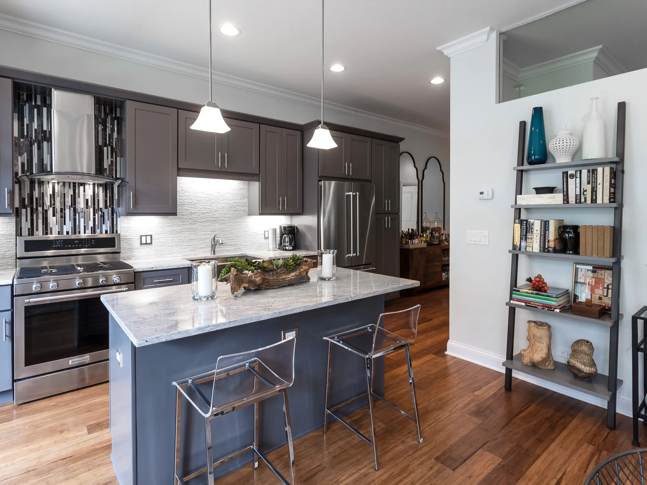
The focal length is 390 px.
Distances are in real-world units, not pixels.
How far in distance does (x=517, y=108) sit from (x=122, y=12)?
10.3 feet

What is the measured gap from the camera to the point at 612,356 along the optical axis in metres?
2.35

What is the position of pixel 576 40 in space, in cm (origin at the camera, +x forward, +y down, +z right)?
(287, -153, 192)

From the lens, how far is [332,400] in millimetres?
2453

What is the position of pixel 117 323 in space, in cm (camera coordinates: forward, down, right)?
(192, 39, -100)

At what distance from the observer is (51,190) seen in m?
3.37

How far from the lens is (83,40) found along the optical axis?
3434mm

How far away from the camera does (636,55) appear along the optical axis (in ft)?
8.75

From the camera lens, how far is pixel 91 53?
11.6 feet

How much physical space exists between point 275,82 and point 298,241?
6.20 feet

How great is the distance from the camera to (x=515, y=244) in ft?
9.22

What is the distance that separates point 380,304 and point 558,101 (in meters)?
1.97

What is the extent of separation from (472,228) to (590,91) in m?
1.29

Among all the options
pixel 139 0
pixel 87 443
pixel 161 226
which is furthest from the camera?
pixel 161 226

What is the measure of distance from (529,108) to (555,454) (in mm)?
2373

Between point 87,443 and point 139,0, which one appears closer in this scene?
point 87,443

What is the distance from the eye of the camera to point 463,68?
3.38 meters

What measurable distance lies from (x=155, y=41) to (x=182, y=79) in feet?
1.87

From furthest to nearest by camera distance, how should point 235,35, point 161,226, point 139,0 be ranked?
point 161,226
point 235,35
point 139,0

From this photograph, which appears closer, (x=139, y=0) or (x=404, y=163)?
(x=139, y=0)

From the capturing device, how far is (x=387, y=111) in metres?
5.72

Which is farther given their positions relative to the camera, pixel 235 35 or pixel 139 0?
pixel 235 35

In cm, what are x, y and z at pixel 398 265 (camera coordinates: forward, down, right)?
(553, 34, 108)
